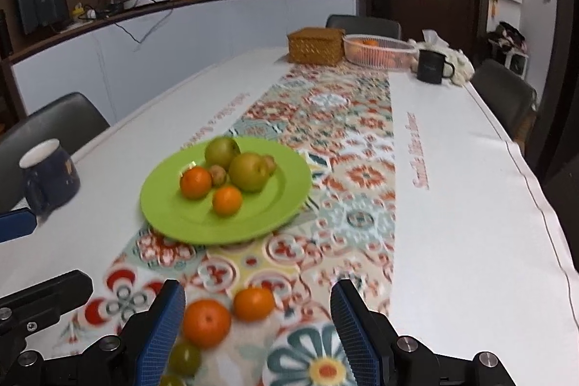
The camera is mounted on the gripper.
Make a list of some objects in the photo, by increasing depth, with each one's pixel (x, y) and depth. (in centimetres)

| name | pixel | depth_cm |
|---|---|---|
| small green fruit | [184, 359] | 20.0 |
| orange fruit | [206, 322] | 21.6 |
| orange fruit | [252, 303] | 23.3 |
| orange fruit | [227, 200] | 33.0 |
| green apple | [249, 172] | 34.3 |
| orange fruit | [196, 182] | 35.3 |
| green plate | [163, 205] | 35.8 |
| dark blue mug | [51, 179] | 36.5 |
| green apple | [220, 151] | 38.4 |
| black mug | [431, 63] | 68.3 |
| white plastic bag | [464, 71] | 72.2 |
| clear plastic basket | [372, 51] | 77.9 |
| woven basket | [323, 46] | 80.5 |
| black chair | [351, 24] | 114.7 |

